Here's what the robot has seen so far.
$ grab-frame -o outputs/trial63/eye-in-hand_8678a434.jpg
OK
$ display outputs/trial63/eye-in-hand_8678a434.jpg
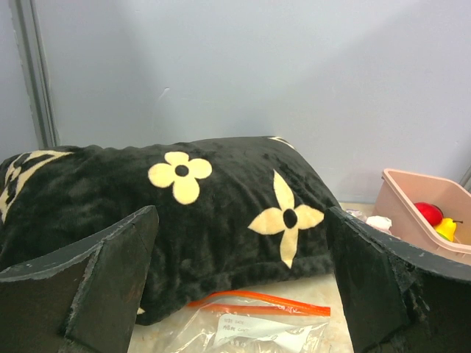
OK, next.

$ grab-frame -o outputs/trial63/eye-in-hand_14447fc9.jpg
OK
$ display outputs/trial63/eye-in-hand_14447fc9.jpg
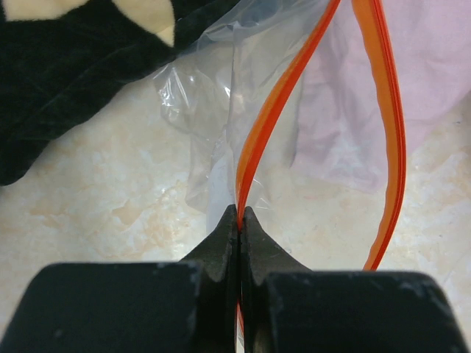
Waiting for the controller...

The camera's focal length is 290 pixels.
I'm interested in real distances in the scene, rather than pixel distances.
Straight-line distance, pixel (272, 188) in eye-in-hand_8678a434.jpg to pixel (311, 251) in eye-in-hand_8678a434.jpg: 145 mm.
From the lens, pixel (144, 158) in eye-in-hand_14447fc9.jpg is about 349 mm away.
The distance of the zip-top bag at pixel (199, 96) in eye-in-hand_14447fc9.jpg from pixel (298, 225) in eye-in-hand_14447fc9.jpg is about 187 mm.
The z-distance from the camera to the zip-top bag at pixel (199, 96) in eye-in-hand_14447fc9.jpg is 331 mm.
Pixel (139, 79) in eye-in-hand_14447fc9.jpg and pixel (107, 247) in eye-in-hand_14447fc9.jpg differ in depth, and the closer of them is pixel (139, 79) in eye-in-hand_14447fc9.jpg.
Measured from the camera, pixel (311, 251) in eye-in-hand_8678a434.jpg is 535 mm away.
